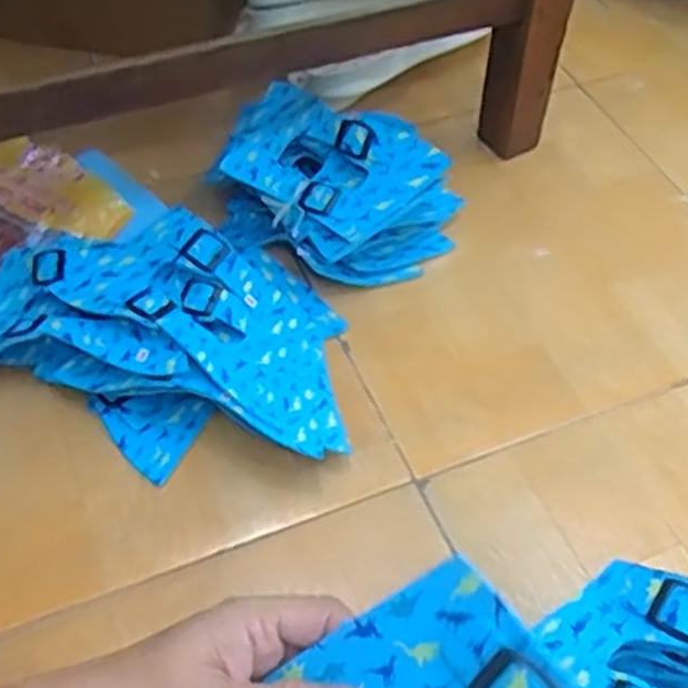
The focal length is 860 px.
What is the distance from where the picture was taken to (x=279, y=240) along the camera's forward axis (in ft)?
2.651

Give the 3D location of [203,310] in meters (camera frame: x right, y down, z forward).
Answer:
(-0.111, -0.026, 0.684)

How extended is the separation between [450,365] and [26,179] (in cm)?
41.9

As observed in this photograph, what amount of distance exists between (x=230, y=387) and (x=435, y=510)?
181 mm

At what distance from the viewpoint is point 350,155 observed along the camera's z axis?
0.749 meters

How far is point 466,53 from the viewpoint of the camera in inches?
39.13

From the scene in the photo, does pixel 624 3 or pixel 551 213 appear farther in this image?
pixel 624 3

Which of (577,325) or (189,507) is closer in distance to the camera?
(189,507)

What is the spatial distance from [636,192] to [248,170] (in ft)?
1.311

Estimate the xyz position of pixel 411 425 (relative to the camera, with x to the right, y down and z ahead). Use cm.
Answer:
(5.5, 6.6, 69.3)

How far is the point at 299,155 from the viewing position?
79.7 cm

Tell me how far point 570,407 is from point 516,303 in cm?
11.6

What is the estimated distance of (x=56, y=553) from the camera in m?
0.615

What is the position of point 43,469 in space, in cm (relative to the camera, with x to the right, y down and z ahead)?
(-22.9, 9.6, 65.1)

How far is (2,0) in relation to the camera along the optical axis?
99.0 cm

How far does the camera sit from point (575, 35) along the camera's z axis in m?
1.025

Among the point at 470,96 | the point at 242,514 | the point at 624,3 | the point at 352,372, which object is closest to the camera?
the point at 242,514

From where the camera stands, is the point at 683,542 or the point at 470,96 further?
the point at 470,96

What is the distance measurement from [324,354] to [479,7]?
1.118 ft

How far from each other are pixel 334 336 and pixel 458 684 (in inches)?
18.23

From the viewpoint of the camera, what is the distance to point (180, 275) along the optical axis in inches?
27.22

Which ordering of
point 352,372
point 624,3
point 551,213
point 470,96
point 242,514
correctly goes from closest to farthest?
point 242,514, point 352,372, point 551,213, point 470,96, point 624,3

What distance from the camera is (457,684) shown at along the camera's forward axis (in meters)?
0.307
